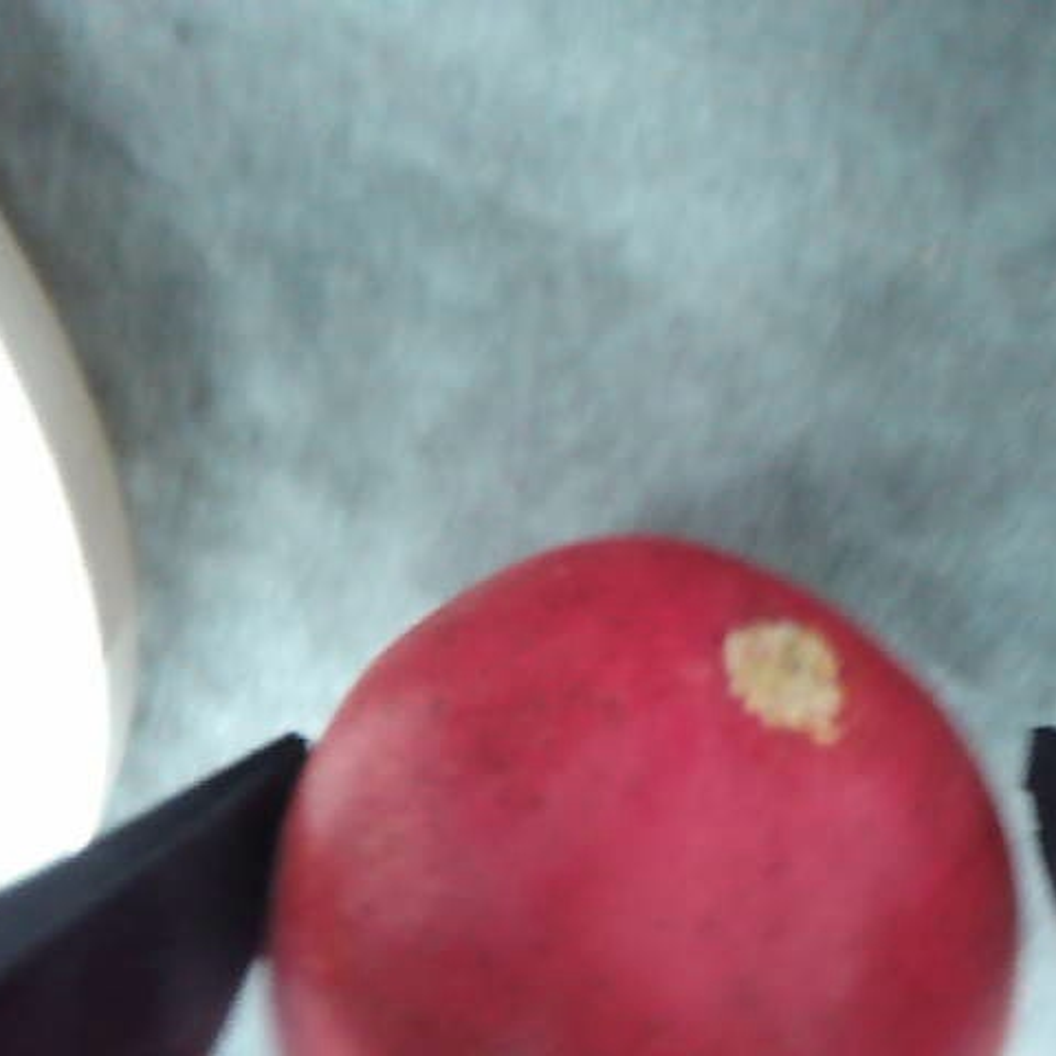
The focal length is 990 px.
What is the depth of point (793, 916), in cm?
8.3
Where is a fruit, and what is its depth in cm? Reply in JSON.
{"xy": [634, 808], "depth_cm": 8.5}
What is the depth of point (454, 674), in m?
0.094
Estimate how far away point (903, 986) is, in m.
0.085
